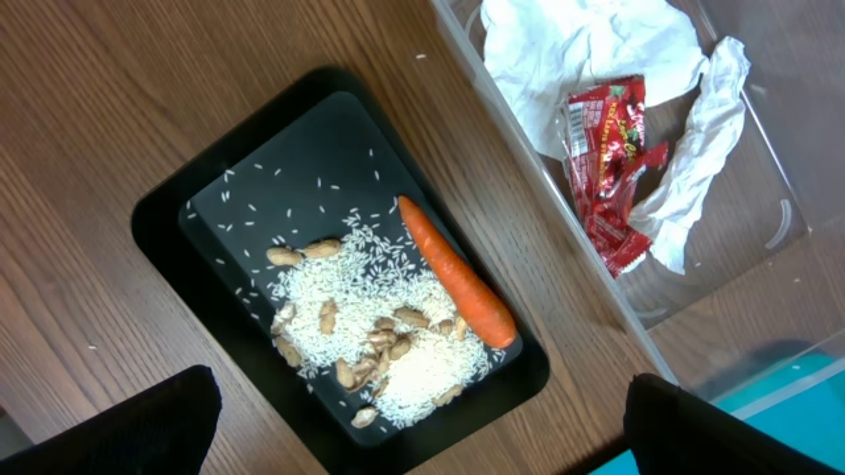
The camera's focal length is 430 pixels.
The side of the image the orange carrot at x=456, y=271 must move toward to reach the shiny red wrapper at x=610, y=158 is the right.
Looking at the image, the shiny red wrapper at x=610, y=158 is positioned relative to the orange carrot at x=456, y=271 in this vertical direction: up.
